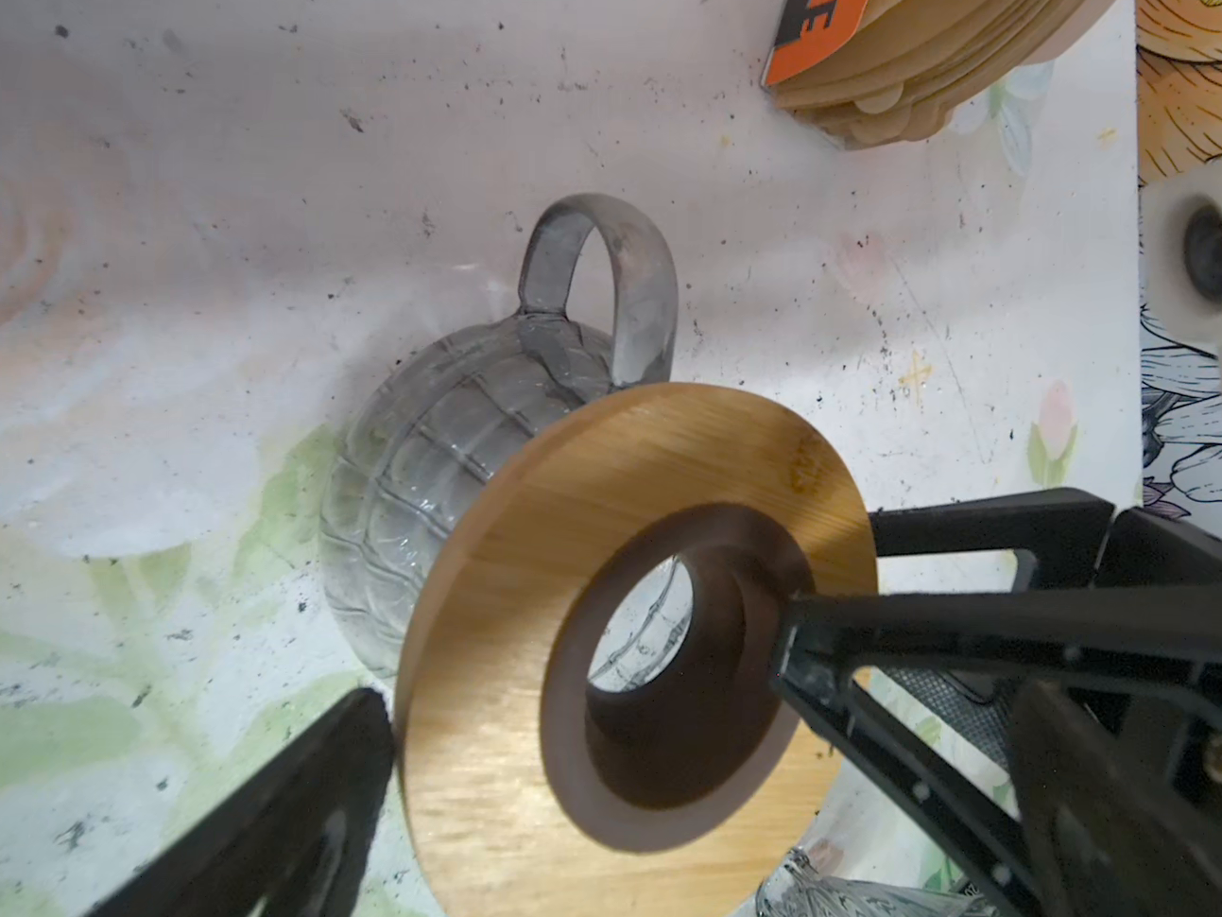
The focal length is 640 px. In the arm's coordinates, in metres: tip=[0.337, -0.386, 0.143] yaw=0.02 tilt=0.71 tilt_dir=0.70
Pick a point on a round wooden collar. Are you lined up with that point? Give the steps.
Round wooden collar: at (605, 816)
Going straight down, the gripper lands at: (467, 522)
Gap right in the picture ≈ -0.004 m
Gap up in the picture ≈ -0.023 m
Picture right, in the arm's axes = (cos(yaw), sin(yaw)) = (cos(0.02), sin(0.02)) = (1.000, 0.020)
Picture up, in the arm's axes = (-sin(yaw), cos(yaw)) = (-0.020, 1.000)
Move = gap right * picture right + gap up * picture up = -0.004 * (1.000, 0.020) + (-0.023) * (-0.020, 1.000) = (-0.004, -0.023) m
Goal = tip + move = (0.337, -0.386) + (-0.004, -0.023) = (0.333, -0.409) m
Length of the move = sqrt((-0.004)^2 + (-0.023)^2) = 0.023 m
Lined up (within 0.02 m)? 0.023 >= 0.02, so no
